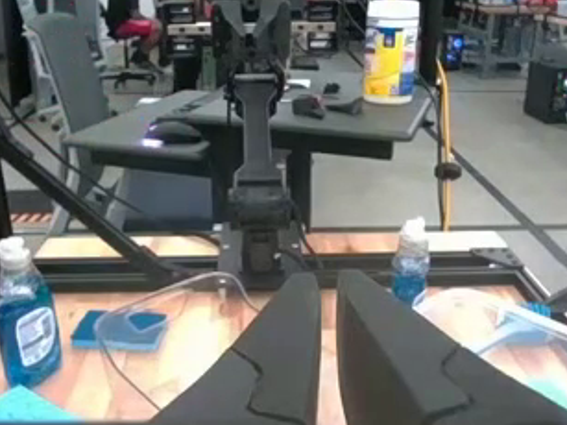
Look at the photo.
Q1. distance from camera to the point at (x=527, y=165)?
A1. 407.7 cm

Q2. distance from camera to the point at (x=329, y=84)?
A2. 143.7 cm

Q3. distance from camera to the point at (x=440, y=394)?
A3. 6.4 cm

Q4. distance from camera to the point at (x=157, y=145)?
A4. 128.7 cm

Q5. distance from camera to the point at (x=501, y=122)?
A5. 502.5 cm

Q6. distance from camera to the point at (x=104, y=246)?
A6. 95.1 cm

